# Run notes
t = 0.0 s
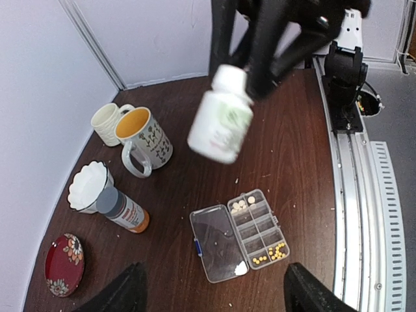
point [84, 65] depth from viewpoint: 63.9 cm
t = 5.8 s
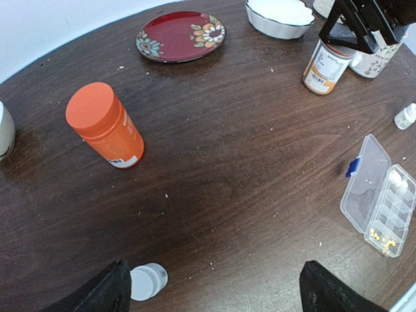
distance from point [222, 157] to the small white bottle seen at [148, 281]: 16.7 cm
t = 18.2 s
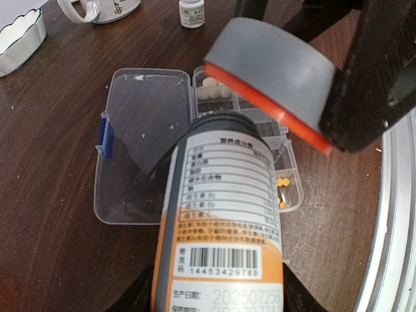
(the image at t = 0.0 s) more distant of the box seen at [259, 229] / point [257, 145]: Point [257, 145]
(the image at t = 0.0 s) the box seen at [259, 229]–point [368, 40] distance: 60.8 cm
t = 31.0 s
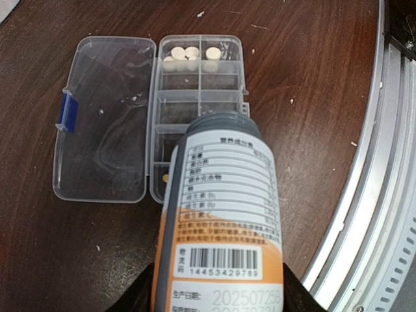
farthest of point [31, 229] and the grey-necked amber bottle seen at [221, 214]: Point [31, 229]
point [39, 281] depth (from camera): 13.8 cm
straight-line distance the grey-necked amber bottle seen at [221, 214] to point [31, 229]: 18.8 cm
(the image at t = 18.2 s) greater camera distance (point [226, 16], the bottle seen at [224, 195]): Point [226, 16]
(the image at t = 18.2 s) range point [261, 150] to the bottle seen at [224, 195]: 2.9 cm
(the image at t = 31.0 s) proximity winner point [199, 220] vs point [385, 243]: Point [199, 220]
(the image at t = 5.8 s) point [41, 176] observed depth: 25.8 cm
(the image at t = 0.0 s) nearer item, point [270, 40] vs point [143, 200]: Point [270, 40]
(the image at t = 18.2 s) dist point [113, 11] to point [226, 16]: 15.5 cm
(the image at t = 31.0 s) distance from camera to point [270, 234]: 7.1 cm
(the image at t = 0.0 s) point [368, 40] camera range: 45.8 cm
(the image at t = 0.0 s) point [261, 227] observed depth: 34.0 cm
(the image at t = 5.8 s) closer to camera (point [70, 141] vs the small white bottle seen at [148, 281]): The small white bottle seen at [148, 281]
